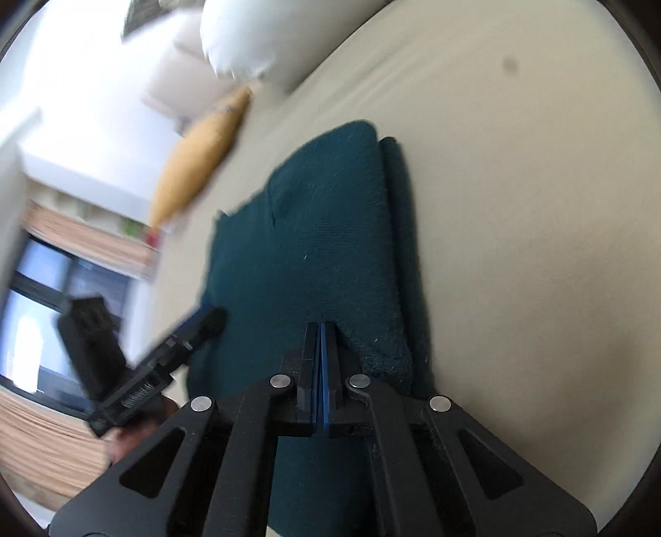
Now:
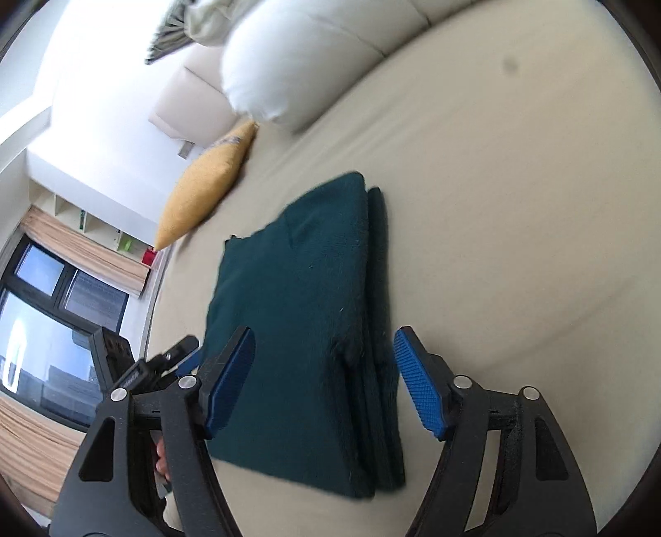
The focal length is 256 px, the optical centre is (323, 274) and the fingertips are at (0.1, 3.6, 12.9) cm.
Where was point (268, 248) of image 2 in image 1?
[255, 222]
